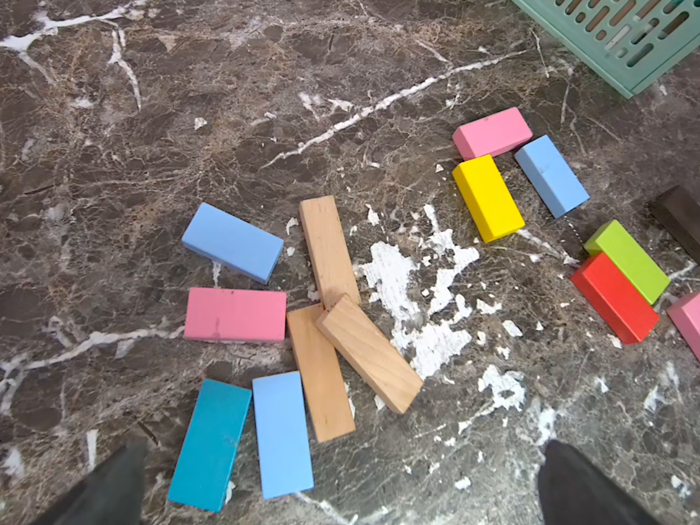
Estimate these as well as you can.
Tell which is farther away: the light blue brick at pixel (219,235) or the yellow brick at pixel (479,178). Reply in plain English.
Between the light blue brick at pixel (219,235) and the yellow brick at pixel (479,178), the greater distance from the camera belongs to the yellow brick.
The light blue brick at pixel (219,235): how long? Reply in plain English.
The span of the light blue brick at pixel (219,235) along its longest direction is 61 mm.
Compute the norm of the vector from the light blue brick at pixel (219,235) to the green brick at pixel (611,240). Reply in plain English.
The vector from the light blue brick at pixel (219,235) to the green brick at pixel (611,240) has a length of 297 mm.
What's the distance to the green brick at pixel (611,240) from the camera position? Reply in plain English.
In camera coordinates, the green brick at pixel (611,240) has a depth of 325 mm.
